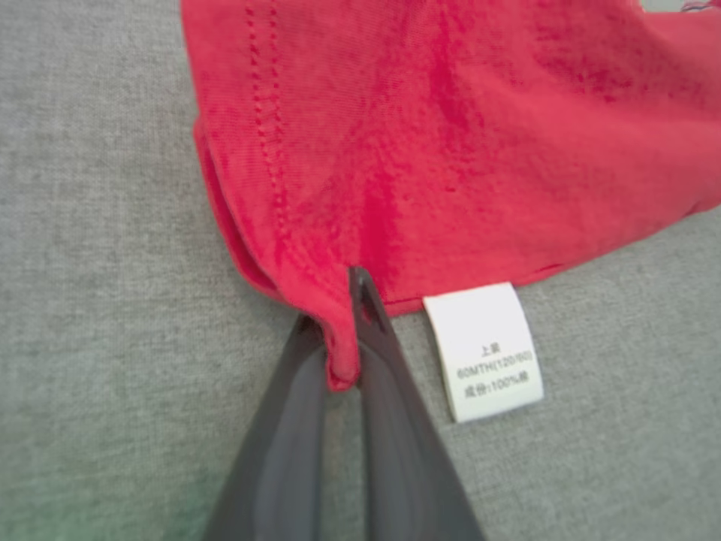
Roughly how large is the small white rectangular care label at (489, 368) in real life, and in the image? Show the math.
True span ≈ 3.2 cm
Endpoints: (470, 289), (500, 412)
Apparent span = √((500 − 470)² + (412 − 289)²) = 127 px
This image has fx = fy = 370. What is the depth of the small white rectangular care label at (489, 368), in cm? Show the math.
Depth = focal length × true span ÷ apparent span = 370 × 3.2 ÷ 127 = 9.3 cm
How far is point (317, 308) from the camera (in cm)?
7.6
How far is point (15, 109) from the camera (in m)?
0.09
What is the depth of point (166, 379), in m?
0.07
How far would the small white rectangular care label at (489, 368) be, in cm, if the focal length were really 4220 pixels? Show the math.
Depth = focal length × true span ÷ apparent span = 4220 × 3.2 ÷ 127 = 106.3 cm
